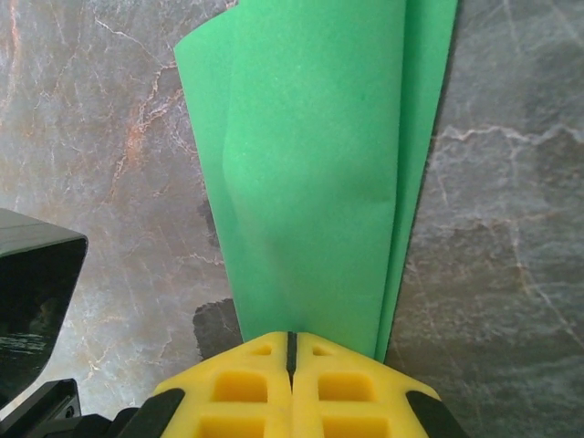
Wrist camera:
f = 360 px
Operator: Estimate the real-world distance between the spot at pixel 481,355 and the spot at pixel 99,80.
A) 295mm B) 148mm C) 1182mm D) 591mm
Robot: B
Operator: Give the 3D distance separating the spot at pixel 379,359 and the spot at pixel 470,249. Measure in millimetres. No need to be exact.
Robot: 33mm
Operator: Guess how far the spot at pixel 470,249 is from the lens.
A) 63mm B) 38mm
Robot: A
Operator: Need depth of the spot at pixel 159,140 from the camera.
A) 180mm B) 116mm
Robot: B
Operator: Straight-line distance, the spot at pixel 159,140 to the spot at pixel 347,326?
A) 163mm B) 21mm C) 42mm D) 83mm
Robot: D
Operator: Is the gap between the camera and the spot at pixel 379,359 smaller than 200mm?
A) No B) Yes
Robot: B
